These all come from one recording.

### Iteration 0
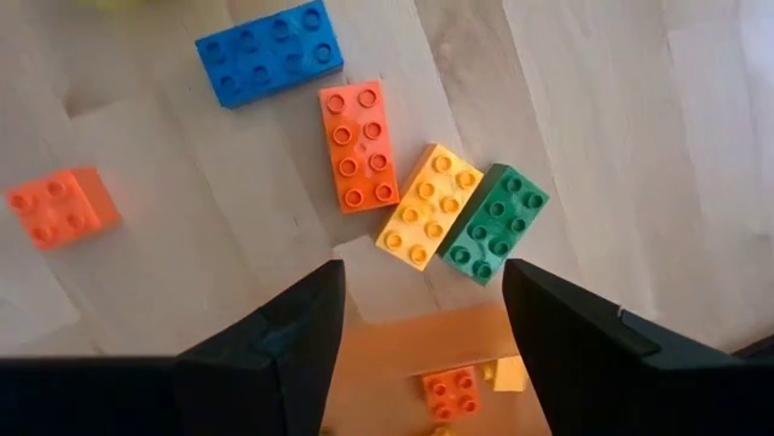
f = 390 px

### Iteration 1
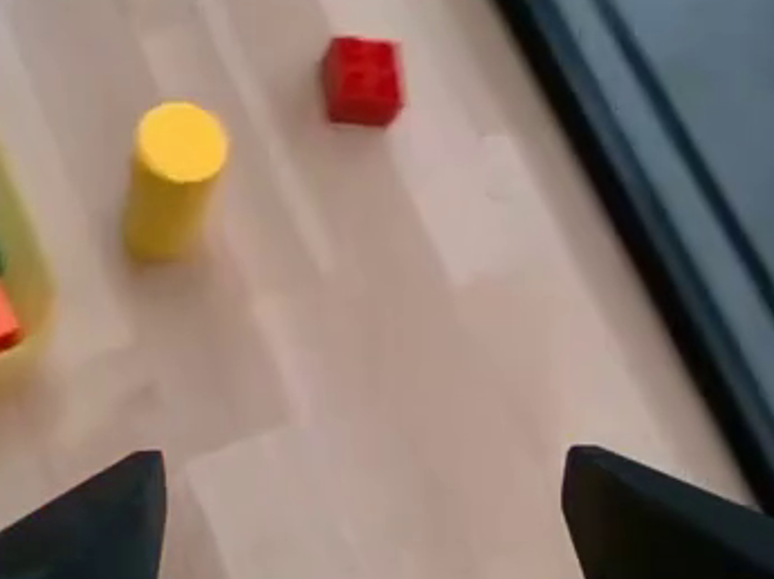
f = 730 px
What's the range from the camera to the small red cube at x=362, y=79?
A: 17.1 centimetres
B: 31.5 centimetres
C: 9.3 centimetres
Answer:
B
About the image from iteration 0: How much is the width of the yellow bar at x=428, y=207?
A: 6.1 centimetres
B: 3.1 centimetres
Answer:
B
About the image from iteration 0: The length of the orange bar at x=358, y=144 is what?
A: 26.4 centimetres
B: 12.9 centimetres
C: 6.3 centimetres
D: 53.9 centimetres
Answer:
C
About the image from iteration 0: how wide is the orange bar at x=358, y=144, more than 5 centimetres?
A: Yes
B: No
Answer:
B
